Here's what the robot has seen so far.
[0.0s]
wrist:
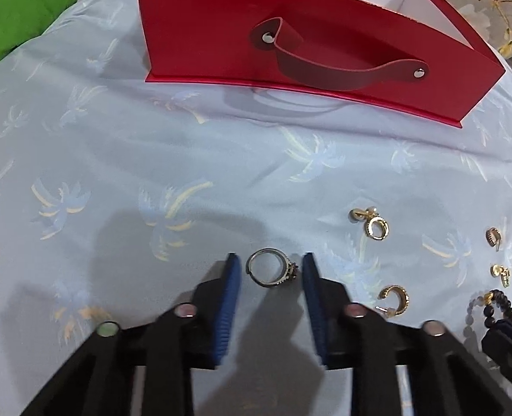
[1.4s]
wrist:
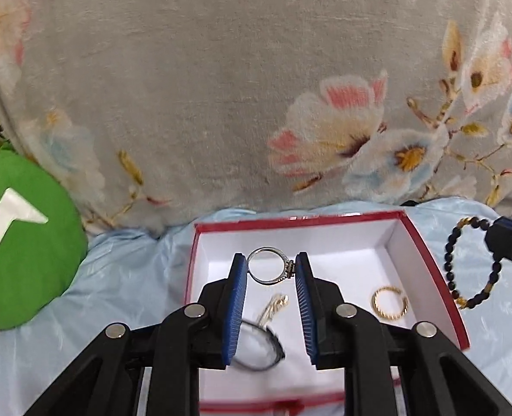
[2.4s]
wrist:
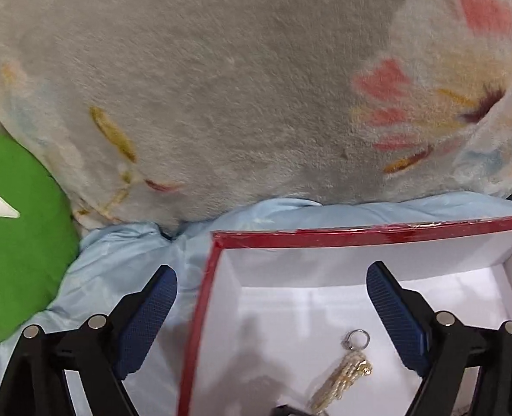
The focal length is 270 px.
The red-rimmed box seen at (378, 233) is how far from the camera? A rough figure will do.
184 millimetres
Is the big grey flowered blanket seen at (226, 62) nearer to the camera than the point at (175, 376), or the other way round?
the big grey flowered blanket seen at (226, 62)
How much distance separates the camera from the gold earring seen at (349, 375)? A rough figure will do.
179 millimetres
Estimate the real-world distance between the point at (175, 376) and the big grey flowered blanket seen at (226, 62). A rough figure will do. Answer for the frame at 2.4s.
268 millimetres
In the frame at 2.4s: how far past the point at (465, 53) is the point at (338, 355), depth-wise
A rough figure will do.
70 millimetres
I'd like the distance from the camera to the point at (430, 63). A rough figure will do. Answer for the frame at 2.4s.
147 millimetres
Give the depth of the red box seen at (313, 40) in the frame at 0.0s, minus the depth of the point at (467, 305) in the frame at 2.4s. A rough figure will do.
-36 millimetres
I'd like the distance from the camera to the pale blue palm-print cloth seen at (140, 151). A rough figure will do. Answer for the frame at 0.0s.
157 millimetres
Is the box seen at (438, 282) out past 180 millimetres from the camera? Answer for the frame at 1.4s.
yes
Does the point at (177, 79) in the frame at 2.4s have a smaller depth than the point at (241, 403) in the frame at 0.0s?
no
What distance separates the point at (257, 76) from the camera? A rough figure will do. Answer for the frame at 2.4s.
178 millimetres
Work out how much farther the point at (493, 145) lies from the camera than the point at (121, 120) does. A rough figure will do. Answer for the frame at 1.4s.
70 millimetres
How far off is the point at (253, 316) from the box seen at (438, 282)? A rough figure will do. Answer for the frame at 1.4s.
262 millimetres
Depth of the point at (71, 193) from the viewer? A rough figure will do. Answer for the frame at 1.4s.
423 millimetres
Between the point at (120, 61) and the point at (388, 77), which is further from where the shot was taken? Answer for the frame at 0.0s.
the point at (120, 61)
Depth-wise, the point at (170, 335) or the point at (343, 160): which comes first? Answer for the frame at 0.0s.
the point at (170, 335)
